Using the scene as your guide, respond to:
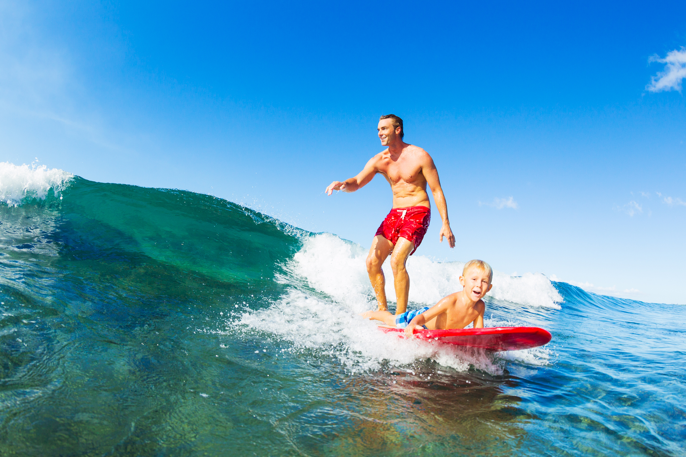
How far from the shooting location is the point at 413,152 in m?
4.65

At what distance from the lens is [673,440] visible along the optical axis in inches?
94.4

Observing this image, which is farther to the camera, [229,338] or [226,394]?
[229,338]

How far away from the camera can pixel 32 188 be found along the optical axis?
8.82m

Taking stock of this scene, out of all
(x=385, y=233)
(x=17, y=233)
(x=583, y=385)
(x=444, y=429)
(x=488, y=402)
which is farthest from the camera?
(x=17, y=233)

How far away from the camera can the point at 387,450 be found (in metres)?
1.94

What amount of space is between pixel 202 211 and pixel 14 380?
8722mm

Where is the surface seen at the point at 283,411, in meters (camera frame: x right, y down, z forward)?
(-0.36, 1.11, 2.27)

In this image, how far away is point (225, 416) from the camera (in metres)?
2.17

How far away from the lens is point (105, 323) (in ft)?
11.0

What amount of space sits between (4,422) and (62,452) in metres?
0.39

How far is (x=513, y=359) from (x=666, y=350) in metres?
2.98

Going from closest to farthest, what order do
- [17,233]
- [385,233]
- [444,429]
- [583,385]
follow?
[444,429]
[583,385]
[385,233]
[17,233]

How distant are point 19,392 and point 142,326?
140 cm

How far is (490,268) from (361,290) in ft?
15.5

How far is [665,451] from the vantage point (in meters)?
2.25

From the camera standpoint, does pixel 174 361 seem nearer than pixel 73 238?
Yes

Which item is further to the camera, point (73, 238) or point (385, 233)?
point (73, 238)

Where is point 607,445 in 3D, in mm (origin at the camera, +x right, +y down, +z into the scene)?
(1599, 1312, 2266)

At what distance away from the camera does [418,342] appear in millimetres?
3758

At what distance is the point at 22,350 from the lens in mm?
2533

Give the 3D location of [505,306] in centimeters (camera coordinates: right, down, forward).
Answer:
(453, 218, 1049)

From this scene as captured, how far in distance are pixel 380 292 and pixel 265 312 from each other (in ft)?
4.95
